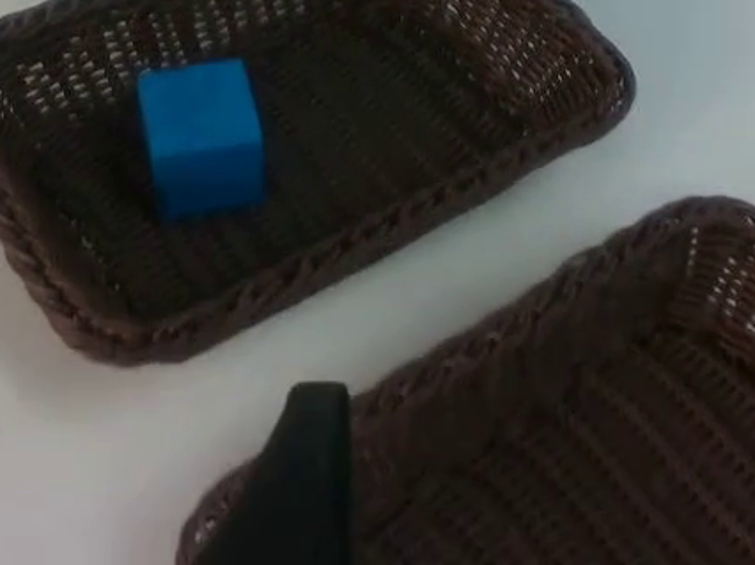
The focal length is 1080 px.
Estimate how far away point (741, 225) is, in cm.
46.9
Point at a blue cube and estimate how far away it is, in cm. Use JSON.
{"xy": [199, 135], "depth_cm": 47.1}
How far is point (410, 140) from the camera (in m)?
0.55
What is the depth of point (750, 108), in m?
0.60
